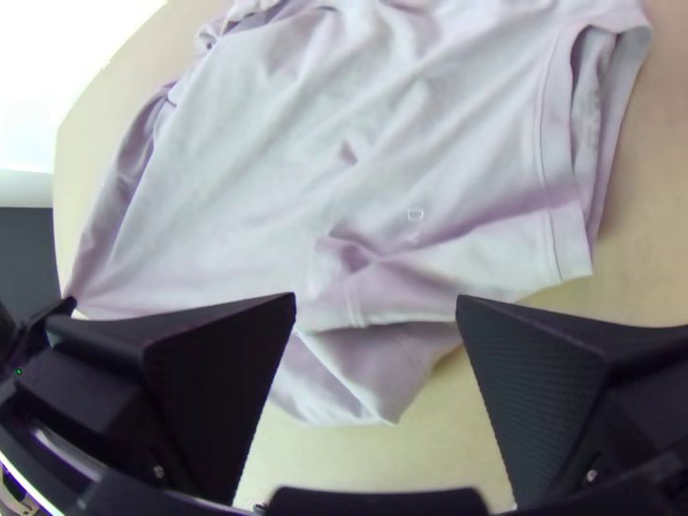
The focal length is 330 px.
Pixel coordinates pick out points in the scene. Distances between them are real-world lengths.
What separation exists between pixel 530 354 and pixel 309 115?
22.9 cm

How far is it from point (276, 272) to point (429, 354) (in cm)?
13.7

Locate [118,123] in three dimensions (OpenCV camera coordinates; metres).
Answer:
(-0.347, -0.185, 0.377)

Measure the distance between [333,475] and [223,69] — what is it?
0.374 metres

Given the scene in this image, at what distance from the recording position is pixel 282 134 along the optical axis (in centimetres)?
24.8

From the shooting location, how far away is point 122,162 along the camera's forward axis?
0.285 metres

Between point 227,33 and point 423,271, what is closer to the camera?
point 423,271

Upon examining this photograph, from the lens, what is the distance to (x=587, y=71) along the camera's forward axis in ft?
0.490

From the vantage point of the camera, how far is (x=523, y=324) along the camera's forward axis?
70mm

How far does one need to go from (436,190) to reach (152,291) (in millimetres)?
335

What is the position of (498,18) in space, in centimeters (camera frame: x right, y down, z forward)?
(10.8, -17.0, 16.9)

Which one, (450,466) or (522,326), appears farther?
(450,466)

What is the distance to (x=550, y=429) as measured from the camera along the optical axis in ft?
0.188

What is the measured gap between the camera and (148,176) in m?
0.278

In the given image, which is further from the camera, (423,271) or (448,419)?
(448,419)

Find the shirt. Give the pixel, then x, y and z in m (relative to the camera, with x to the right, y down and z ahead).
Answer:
(330, 182), at (-0.011, -0.055, 0.238)

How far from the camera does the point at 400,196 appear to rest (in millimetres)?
217

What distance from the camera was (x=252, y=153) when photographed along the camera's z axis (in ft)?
0.851
